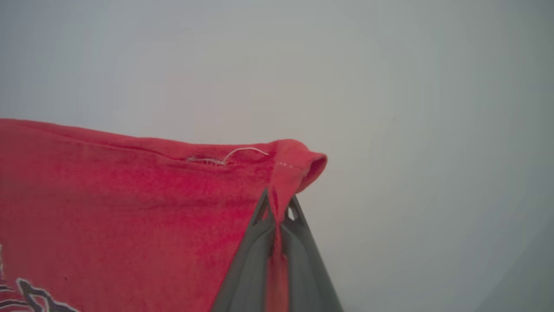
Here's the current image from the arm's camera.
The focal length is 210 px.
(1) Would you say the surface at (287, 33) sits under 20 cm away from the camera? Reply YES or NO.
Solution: NO
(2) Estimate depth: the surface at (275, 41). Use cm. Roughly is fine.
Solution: approx. 36 cm
